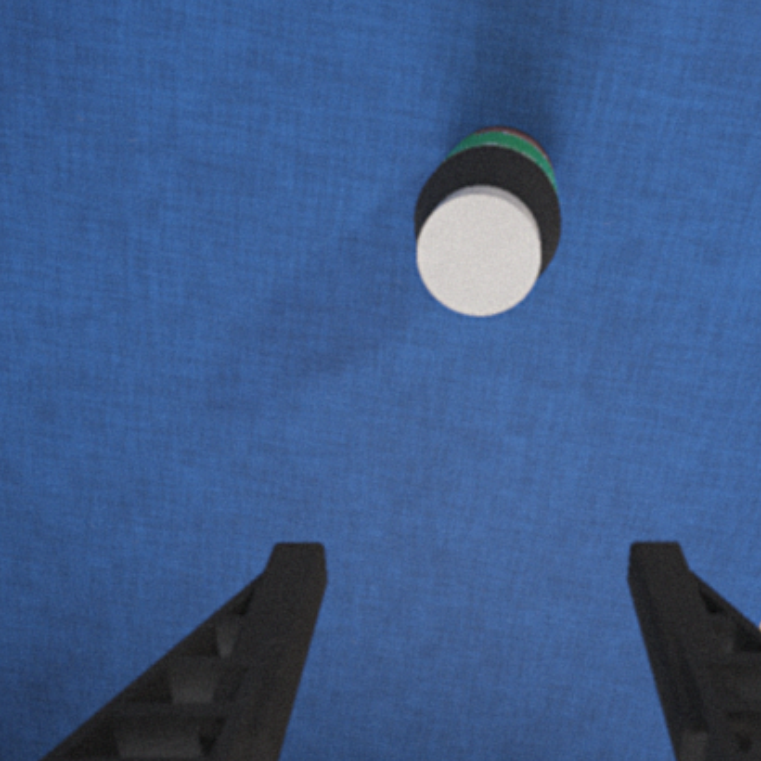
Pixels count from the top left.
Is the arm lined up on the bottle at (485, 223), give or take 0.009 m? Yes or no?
no
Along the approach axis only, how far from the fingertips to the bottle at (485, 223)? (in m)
roughly 0.101 m
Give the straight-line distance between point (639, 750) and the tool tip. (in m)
roughly 0.362 m
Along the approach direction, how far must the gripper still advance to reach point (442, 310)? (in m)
roughly 0.222 m
